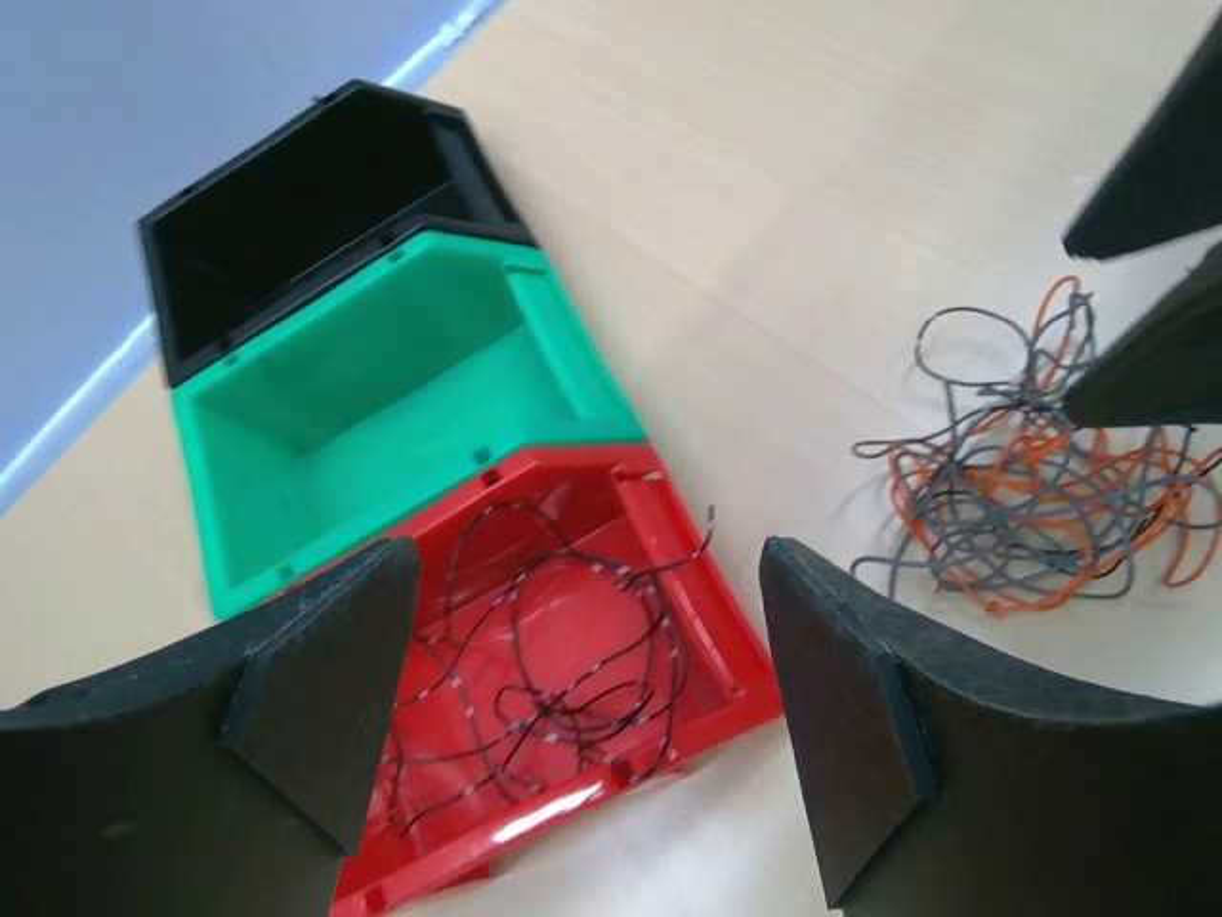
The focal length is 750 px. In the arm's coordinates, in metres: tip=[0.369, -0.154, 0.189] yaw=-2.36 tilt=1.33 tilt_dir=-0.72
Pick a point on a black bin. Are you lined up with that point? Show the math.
Black bin: pixel (375, 167)
Going straight down, the gripper lands at: (712, 661)
Gap right in the image ≈ -0.170 m
Gap up in the image ≈ 0.280 m
Image right, in the arm's axes = (cos(yaw), sin(yaw)) = (cos(-2.36), sin(-2.36)) = (-0.710, -0.704)
Image up, in the arm's axes = (-sin(yaw), cos(yaw)) = (0.704, -0.710)
Move = gap right * image right + gap up * image up = -0.170 * (-0.710, -0.704) + 0.280 * (0.704, -0.710) = (0.318, -0.079) m
Goal = tip + move = (0.369, -0.154) + (0.318, -0.079) = (0.687, -0.233) m
Distance to move = sqrt(0.318^2 + (-0.079)^2) = 0.328 m
Lined up (within 0.02 m)? 0.328 >= 0.02, so no
